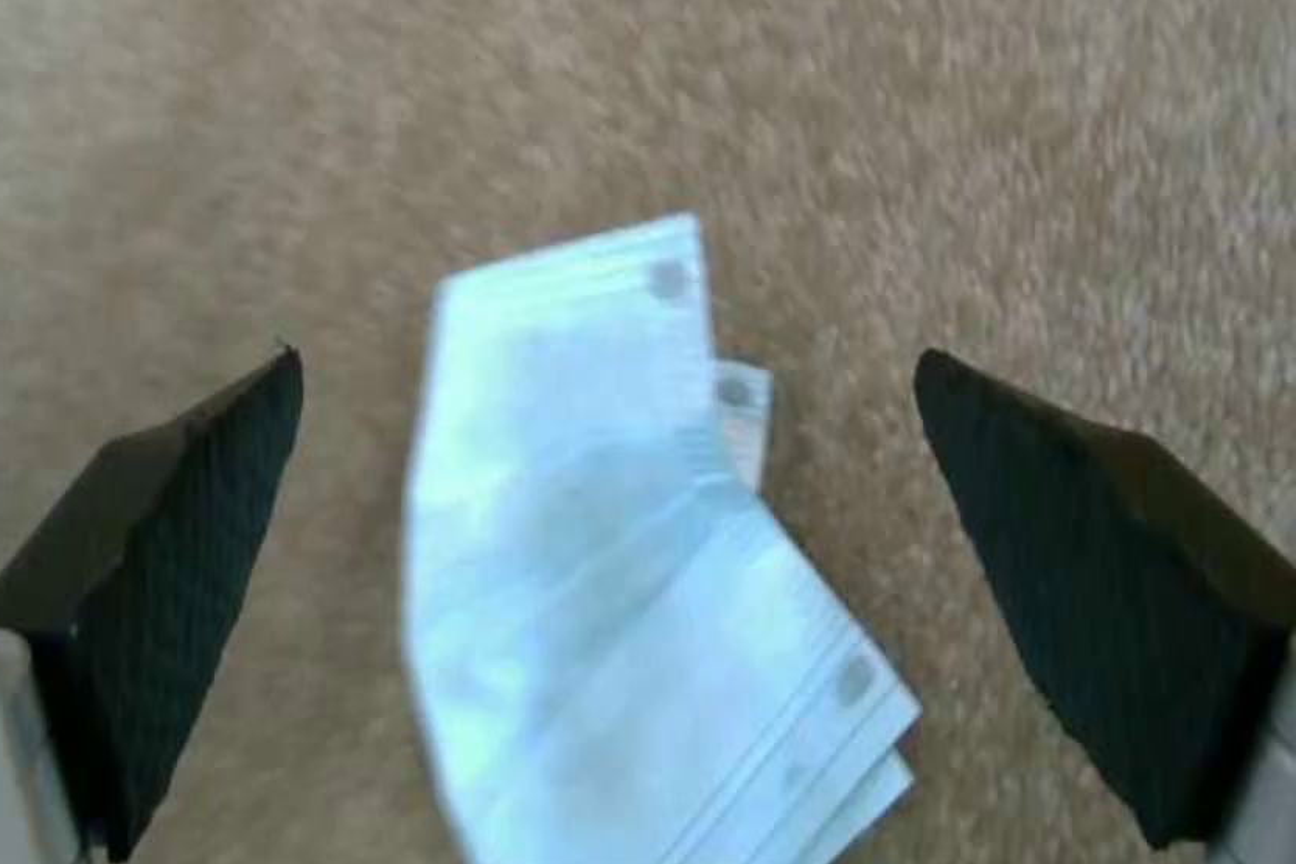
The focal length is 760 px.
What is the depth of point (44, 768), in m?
0.07
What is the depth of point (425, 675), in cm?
18.5
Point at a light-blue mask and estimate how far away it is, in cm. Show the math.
Pixel: (613, 571)
Edge pixels: (402, 640), (785, 531)
Size in pixels = √((785 − 402)² + (640 − 531)²) = 398 px
Physical size ≈ 9.6 cm
Distance = focal length × physical size ÷ size in pixels = 760 × 9.6 ÷ 398 = 18.3 cm
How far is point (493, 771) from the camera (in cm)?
17.6
